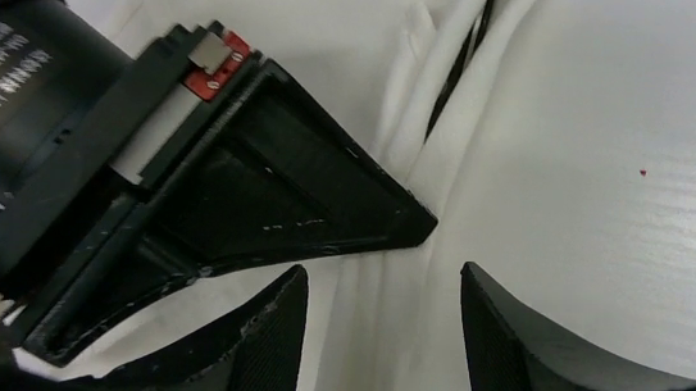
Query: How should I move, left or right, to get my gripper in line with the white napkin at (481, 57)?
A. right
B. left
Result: A.
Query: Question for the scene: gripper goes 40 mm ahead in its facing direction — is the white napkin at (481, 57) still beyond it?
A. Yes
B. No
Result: A.
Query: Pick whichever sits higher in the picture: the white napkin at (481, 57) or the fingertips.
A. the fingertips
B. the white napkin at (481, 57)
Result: B.
